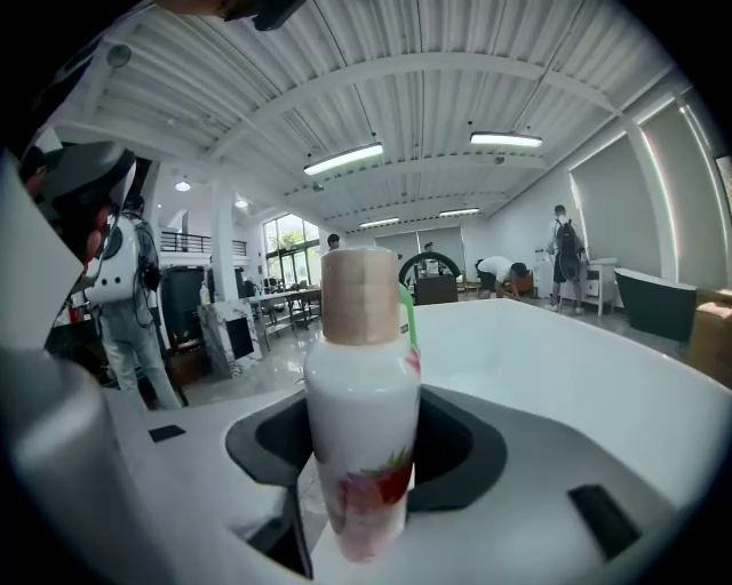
Taking the surface at 309,158 as the closer one, how much farther is the surface at 515,242? (in centimeters)
About 155cm.
Are the camera and the surface at 443,363 less than 70cm apart?
Nope.
Figure out the depth difference between the surface at 406,249 and the closer surface at 217,217
(in centimeters)
About 340cm.
I'd like to know which is nearer the camera: the surface at 499,178 or the surface at 374,231.
The surface at 499,178.
